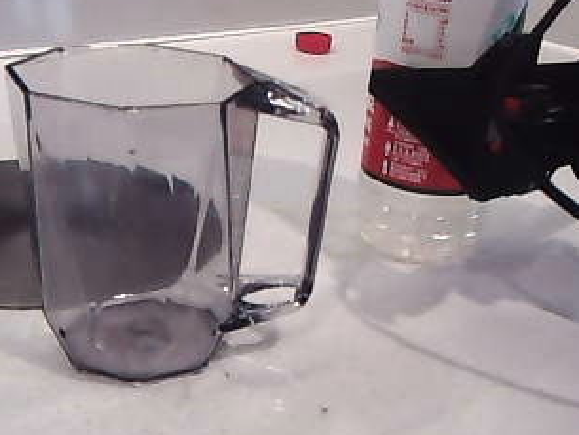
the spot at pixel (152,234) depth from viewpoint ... 28.2 centimetres
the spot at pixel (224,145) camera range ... 27.8 centimetres
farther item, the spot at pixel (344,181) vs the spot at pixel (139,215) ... the spot at pixel (344,181)
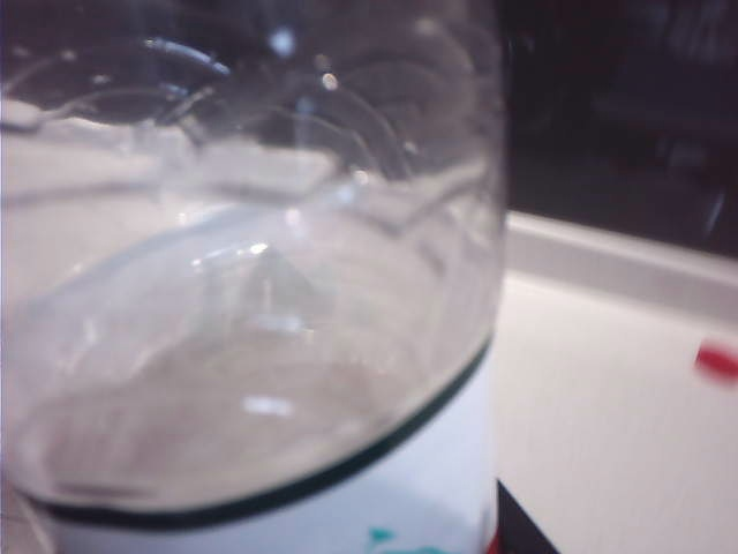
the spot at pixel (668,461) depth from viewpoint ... 30.2 centimetres
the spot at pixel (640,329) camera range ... 46.0 centimetres
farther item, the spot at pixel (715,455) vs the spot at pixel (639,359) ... the spot at pixel (639,359)
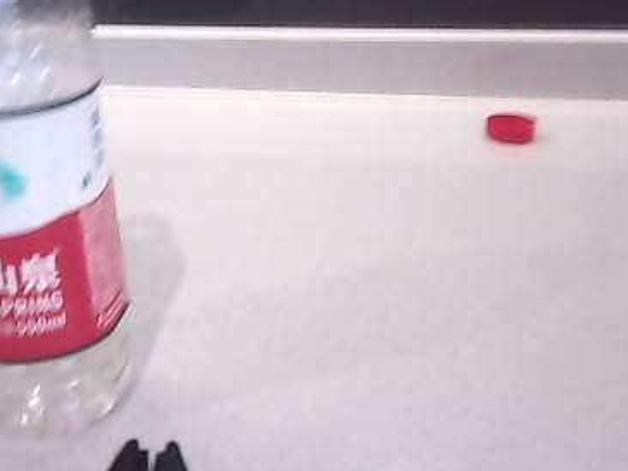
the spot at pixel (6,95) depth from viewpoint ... 21.7 centimetres
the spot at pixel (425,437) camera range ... 29.4 centimetres
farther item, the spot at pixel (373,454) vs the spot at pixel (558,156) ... the spot at pixel (558,156)
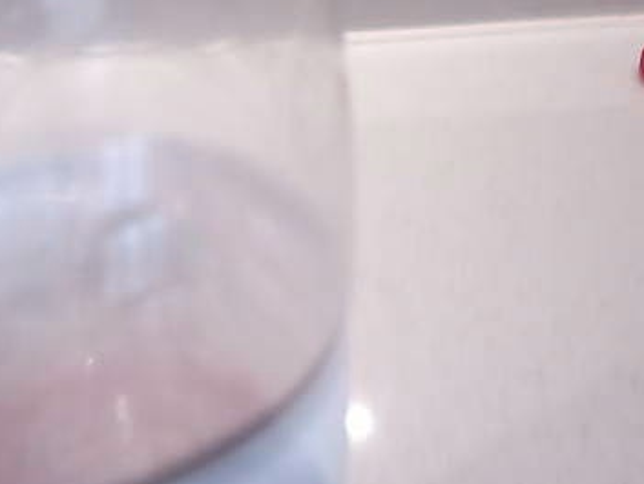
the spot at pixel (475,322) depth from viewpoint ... 28.2 centimetres
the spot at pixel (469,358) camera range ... 26.8 centimetres
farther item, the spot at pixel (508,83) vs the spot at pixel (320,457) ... the spot at pixel (508,83)
